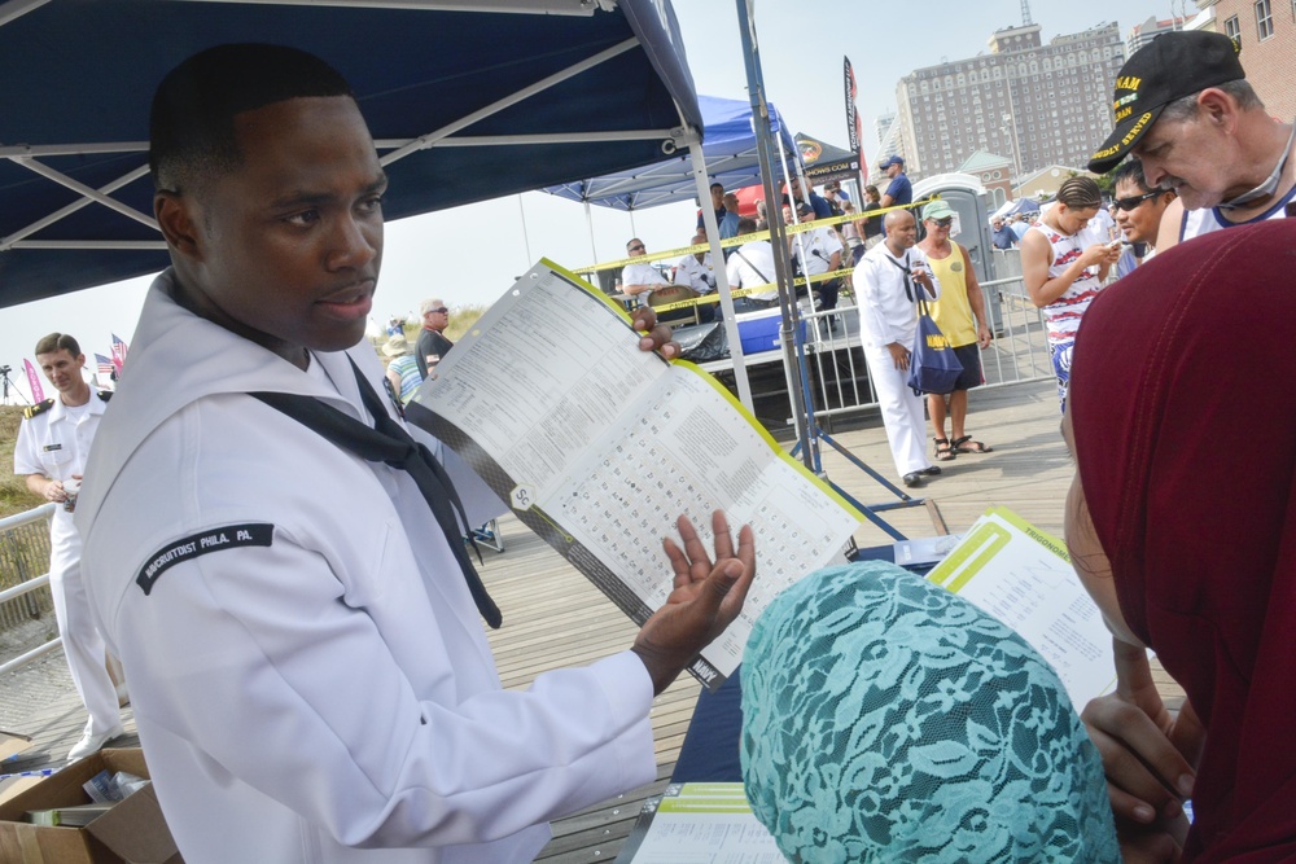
Prompt: In the real world, how long is the name tape on uniform located at (202, 548)?
Response: It comes to about 0.4 feet.

Prompt: Any idea how wide the informational brochure located at (625, 451) is?
Response: About 0.8 feet.

Prompt: Please identify which of the name tape on uniform located at (202, 548) and the black baseball cap located at (1164, 84) is nearest the camera.
Response: The name tape on uniform is nearer the lens.

